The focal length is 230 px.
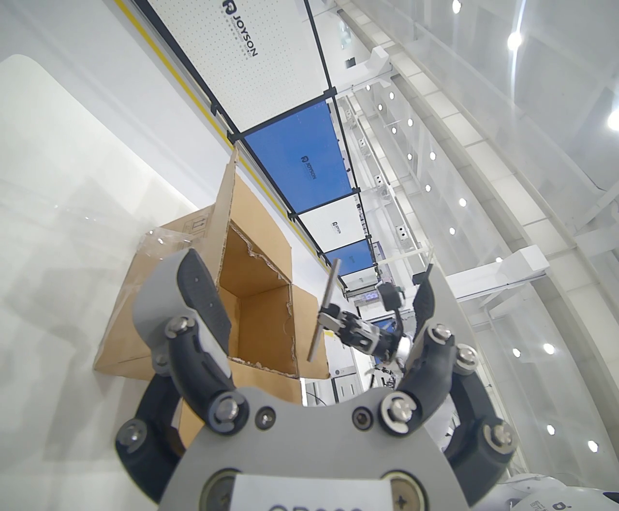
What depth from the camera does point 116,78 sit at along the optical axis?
3.839 ft

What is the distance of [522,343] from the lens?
15.395ft

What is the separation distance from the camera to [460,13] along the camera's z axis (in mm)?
3752

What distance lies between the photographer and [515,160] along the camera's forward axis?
3995 mm

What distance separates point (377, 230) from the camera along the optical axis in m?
6.478

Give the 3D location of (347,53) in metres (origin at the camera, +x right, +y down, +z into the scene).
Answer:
(0.886, -5.591, 6.147)

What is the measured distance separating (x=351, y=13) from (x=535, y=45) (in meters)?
5.622

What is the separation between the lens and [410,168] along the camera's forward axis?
6.582m

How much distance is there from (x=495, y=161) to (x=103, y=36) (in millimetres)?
5810

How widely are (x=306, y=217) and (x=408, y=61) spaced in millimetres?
5137

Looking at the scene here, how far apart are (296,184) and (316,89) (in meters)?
1.129

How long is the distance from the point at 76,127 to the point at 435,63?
680.4cm

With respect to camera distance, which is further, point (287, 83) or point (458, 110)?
point (458, 110)

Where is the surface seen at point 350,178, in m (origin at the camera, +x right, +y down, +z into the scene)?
(0.483, -1.033, 3.094)

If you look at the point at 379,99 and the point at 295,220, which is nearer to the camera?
the point at 295,220

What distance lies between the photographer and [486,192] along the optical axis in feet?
15.489

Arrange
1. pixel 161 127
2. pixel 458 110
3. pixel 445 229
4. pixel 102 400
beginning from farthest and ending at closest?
pixel 445 229 → pixel 458 110 → pixel 161 127 → pixel 102 400

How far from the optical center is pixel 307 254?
387.2 centimetres

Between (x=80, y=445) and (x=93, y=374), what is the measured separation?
7.9cm

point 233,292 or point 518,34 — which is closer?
point 233,292

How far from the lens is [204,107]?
6.490 feet

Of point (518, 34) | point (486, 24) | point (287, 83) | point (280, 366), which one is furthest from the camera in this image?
point (486, 24)

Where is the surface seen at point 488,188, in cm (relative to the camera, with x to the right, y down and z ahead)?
(357.7, -138.8, 462.9)
